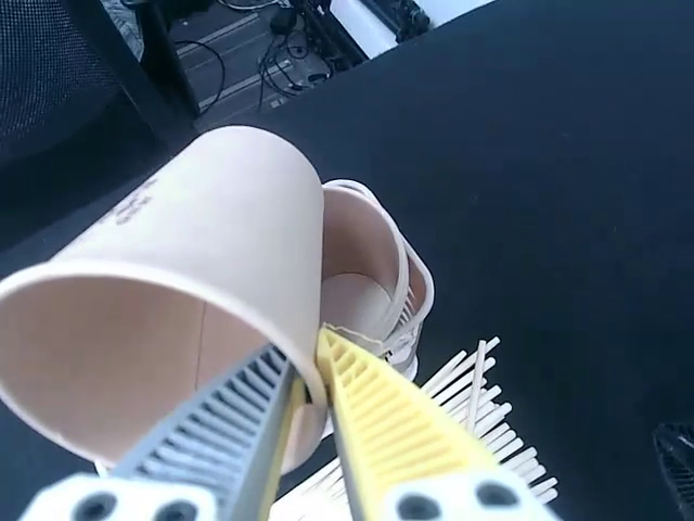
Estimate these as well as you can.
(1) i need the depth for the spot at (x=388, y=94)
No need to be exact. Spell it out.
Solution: four hundred thirty-three millimetres
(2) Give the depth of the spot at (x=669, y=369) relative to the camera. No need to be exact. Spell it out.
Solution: three hundred twenty-one millimetres
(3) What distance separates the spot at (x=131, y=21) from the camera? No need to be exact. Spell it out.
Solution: six hundred nineteen millimetres
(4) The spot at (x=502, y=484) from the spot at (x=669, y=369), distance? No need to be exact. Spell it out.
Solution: three hundred fourteen millimetres
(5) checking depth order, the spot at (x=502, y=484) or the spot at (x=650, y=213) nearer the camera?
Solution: the spot at (x=502, y=484)
